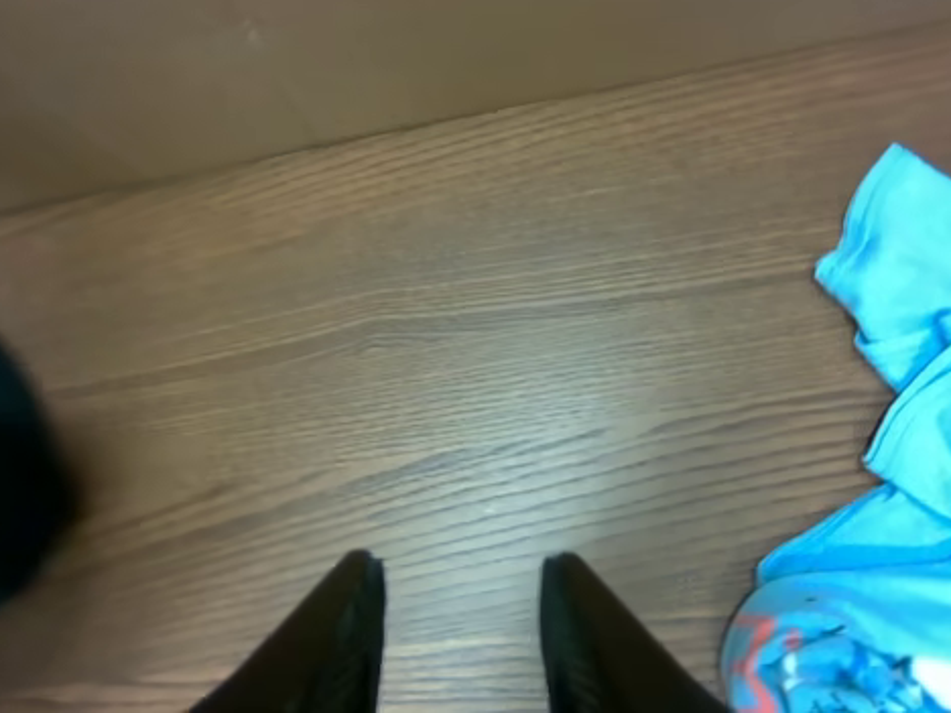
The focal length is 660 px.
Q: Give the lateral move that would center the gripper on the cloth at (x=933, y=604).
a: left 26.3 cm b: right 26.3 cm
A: b
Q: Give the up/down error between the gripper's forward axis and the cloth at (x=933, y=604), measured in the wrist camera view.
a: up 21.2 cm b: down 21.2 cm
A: b
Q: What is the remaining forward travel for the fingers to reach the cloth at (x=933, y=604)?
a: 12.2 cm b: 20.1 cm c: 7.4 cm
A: b
